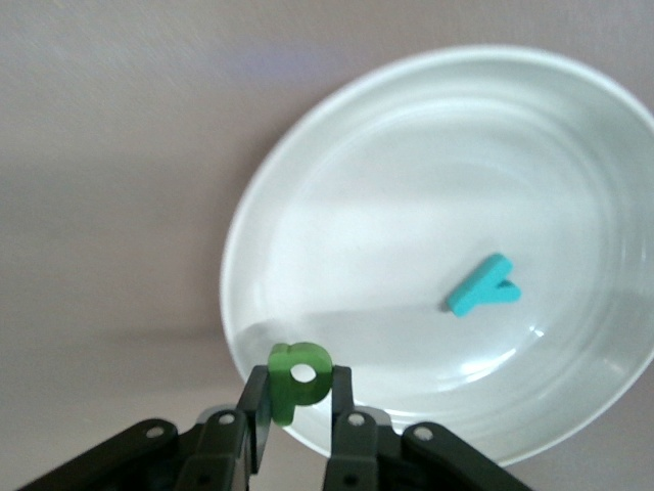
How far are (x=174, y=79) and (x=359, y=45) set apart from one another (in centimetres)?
7.4

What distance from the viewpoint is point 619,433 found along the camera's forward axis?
233mm

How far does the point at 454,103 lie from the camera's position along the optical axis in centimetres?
15.5

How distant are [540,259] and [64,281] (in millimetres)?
222

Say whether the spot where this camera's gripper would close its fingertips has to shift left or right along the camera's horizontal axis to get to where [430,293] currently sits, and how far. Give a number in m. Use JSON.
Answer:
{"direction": "right", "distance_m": 0.059}

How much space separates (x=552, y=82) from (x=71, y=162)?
0.192 metres

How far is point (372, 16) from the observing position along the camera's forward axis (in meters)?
0.151

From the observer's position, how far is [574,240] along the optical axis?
18.3 centimetres

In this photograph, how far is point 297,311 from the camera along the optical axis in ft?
0.609

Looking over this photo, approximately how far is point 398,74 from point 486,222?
0.262 ft

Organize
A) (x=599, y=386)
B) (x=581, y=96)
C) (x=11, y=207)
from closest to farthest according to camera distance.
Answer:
(x=581, y=96), (x=11, y=207), (x=599, y=386)

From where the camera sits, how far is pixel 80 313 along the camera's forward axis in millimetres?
187

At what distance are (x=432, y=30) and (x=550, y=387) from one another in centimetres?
17.9

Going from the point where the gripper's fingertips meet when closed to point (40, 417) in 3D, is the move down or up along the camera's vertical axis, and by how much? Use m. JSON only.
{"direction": "down", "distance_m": 0.031}

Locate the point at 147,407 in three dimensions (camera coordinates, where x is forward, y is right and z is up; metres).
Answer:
(0.209, -0.097, -0.085)

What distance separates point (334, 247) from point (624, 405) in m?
0.197

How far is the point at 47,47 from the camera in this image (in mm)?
148

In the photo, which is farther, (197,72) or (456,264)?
(456,264)

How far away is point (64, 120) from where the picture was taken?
0.157 meters

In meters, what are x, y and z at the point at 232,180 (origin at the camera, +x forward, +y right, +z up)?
(0.169, -0.042, 0.029)

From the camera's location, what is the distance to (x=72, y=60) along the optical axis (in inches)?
5.91

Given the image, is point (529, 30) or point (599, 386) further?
point (599, 386)

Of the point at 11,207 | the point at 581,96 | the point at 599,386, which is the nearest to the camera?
the point at 581,96

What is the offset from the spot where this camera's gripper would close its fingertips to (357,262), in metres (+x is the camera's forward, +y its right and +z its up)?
(0.017, 0.023, 0.053)

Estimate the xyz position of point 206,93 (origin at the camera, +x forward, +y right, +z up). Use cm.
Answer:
(15.7, -4.9, 6.1)

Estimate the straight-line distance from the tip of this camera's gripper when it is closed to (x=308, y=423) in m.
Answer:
0.040

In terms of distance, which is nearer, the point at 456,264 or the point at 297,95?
the point at 297,95
